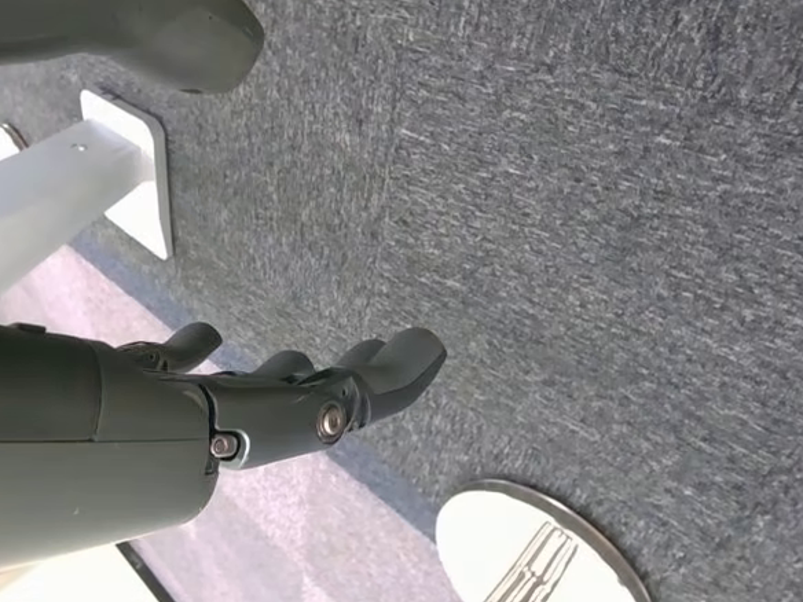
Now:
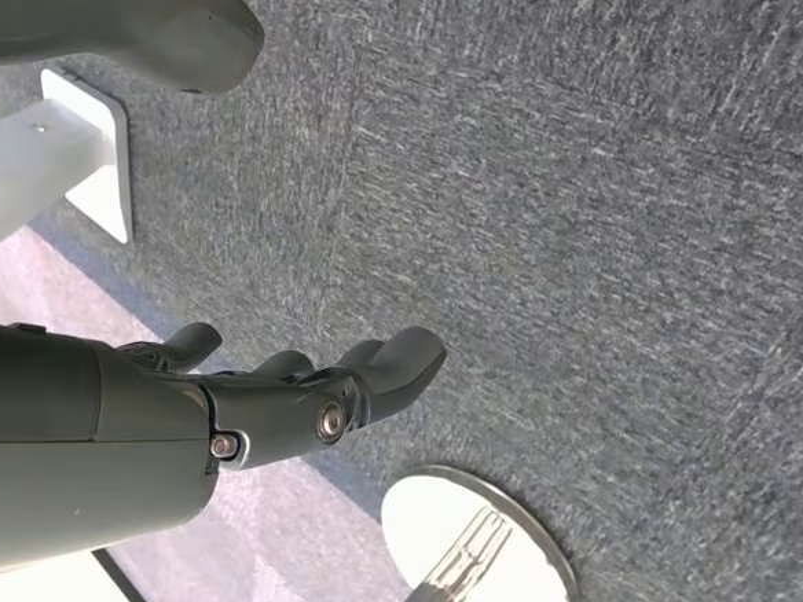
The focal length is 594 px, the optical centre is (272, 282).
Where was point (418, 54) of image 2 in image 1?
[463, 50]
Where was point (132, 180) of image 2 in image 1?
[171, 196]
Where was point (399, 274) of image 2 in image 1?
[448, 279]
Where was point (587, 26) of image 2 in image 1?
[646, 8]
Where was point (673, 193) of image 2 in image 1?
[749, 179]
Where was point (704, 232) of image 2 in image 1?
[787, 221]
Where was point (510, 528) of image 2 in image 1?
[576, 545]
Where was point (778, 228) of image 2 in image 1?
out of view
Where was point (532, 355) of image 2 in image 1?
[595, 360]
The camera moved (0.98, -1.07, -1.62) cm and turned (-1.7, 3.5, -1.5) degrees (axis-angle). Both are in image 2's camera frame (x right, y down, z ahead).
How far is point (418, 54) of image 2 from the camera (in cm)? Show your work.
Match in image 1: (463, 50)
Lens distortion: small
Without the rotation = (463, 50) rotated by (1.7, -3.5, 1.5) degrees = (432, 38)
Shift in y = 38 - 54 = -16 px
Pixels from centre = 38 - 282 = -244 px
Depth = (focal length * move down - pixels from centre * move ahead) / shift = (594 * (-1.07) - (-244) * (-1.62)) / (-16) = (-635.58 - 395.28) / (-16) = -1030.86 / (-16) = 64.4 cm
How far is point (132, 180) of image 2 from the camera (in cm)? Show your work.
Match in image 1: (171, 196)
Lens distortion: small
Without the rotation = (171, 196) rotated by (1.7, -3.5, 1.5) degrees = (135, 174)
Shift in y = 174 - 180 = -6 px, too small to triangulate
Depth: about 121.1 cm
